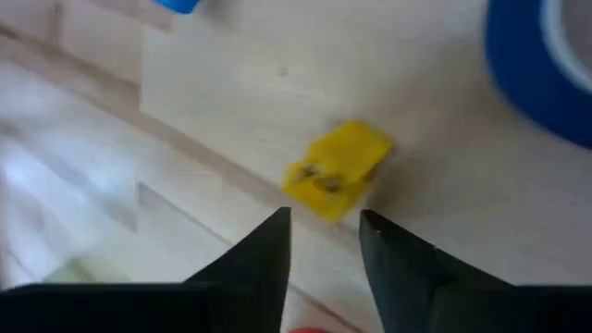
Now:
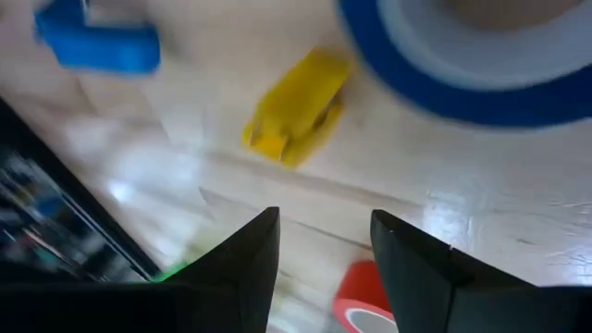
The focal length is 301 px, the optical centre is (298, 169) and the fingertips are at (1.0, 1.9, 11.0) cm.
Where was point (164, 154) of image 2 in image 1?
[117, 128]
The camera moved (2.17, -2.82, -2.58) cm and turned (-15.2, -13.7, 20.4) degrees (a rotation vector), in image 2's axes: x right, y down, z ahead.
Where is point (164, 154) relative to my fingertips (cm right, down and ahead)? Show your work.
In image 1: (117, 128)
Lens distortion: small
Without the rotation = (117, 128) rotated by (15.2, 13.7, -20.4) degrees = (182, 104)
Shift in y = 104 - 154 = -50 px
Pixels from centre = 104 - 169 = -65 px
Depth = (focal length × move down - pixels from centre × move ahead) / shift = (301 × (-2.82) - (-65) × (-2.58)) / (-50) = (-848.82 - 167.7) / (-50) = -1016.52 / (-50) = 20.3 cm
Right of the camera = (x - centre x) × depth / focal length = (164 - 298) × 20.3 / 301 = -9.0 cm
Down from the camera = (y - centre y) × depth / focal length = (154 - 169) × 20.3 / 301 = -1.0 cm
Offset = (right, down, depth) - fingertips = (-9.0, -1.0, 20.3) - (1.0, 1.9, 11.0) = (-10.0, -2.9, 9.3) cm
Between the fingers? no
